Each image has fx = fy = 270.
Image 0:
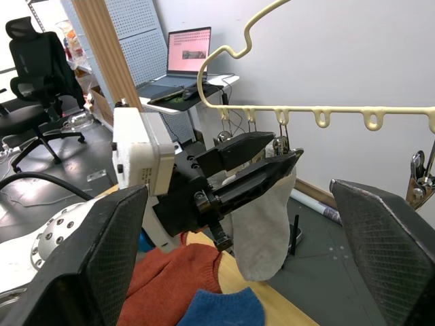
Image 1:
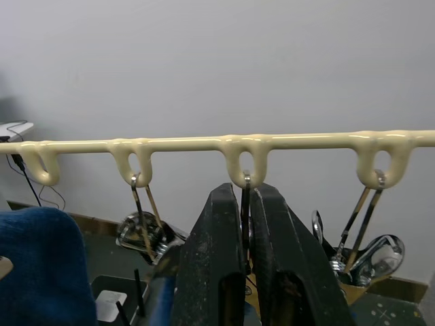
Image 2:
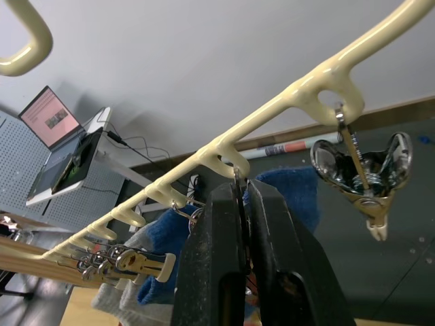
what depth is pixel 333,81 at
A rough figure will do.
81 mm
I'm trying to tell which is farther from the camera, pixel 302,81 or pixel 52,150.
Pixel 52,150
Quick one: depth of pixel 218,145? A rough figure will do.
104 mm
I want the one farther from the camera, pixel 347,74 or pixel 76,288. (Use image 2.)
Pixel 76,288
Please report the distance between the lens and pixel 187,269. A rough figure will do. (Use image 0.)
401 mm
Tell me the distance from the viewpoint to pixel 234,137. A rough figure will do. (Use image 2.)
101 mm
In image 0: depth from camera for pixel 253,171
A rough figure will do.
203 mm
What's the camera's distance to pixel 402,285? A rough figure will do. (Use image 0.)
64 mm
